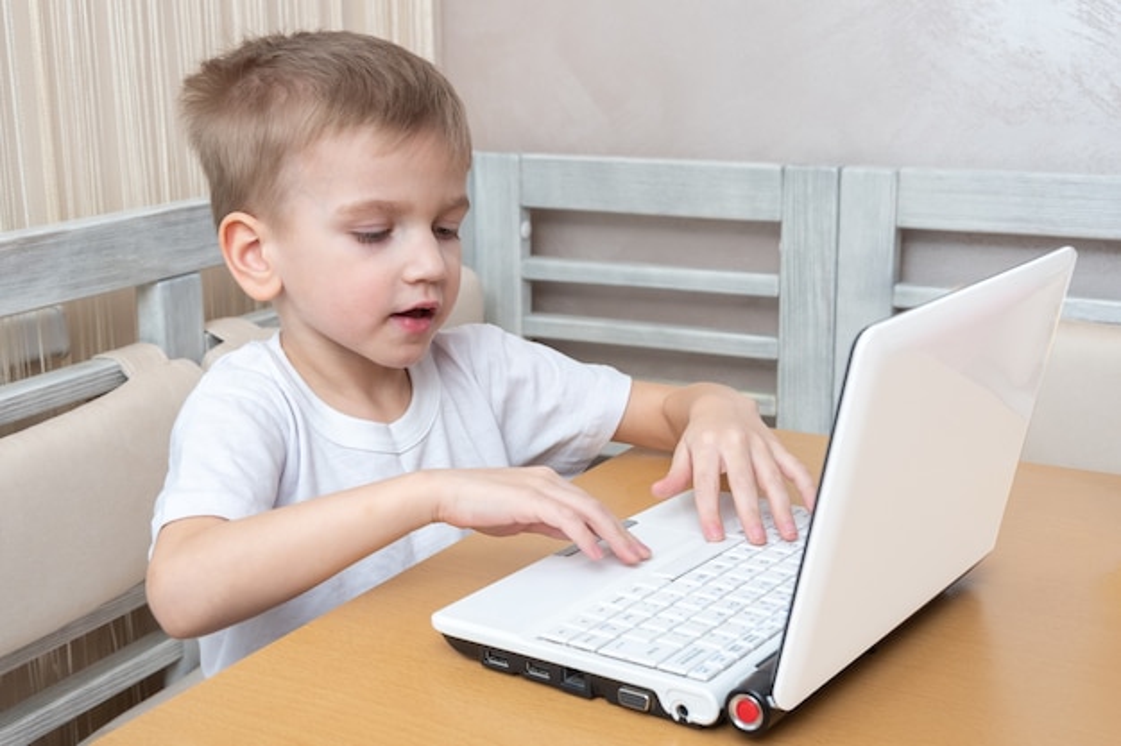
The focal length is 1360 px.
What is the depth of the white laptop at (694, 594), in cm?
71.7
